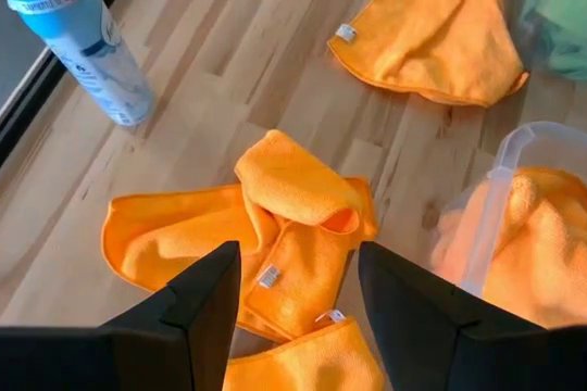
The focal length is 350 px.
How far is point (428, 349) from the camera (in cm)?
6.8
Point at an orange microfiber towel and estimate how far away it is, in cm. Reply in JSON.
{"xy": [429, 48], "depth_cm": 43.3}
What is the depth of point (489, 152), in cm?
40.8
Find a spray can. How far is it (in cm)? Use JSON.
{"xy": [72, 23], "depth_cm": 26.6}
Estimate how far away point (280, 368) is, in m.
0.314
